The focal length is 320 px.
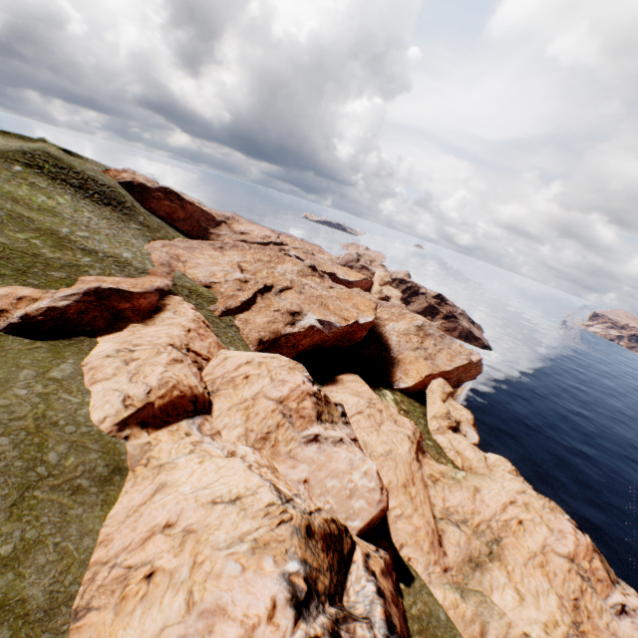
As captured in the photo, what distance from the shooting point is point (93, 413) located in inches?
730

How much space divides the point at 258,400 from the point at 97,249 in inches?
1118

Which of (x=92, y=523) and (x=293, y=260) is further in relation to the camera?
(x=293, y=260)

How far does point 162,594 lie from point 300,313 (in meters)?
34.8

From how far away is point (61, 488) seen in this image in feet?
46.8

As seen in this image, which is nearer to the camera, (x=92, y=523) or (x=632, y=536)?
(x=92, y=523)

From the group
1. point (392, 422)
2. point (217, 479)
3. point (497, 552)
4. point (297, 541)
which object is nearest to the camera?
point (297, 541)

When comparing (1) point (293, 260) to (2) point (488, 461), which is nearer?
(2) point (488, 461)

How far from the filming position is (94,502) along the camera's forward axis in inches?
575

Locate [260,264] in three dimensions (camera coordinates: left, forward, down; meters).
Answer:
(11.77, 64.38, -10.96)

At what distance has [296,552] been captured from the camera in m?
11.5

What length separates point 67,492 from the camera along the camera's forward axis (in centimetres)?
1428

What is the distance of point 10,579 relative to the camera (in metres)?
11.0

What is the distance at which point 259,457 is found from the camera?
68.3 ft

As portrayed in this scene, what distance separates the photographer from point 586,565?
24422mm

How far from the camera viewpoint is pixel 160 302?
34469 millimetres

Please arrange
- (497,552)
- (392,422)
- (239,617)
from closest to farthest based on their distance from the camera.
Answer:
(239,617), (497,552), (392,422)

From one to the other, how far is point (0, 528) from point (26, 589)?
2.54 metres

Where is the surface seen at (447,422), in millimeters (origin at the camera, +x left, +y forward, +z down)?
(-18409, 45844, 14828)

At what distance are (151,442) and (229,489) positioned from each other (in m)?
7.54

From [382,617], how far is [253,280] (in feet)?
141

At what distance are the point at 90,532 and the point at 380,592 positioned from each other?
40.6 feet

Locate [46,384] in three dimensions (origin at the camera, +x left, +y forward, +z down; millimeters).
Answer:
(16065, 18797, 3847)
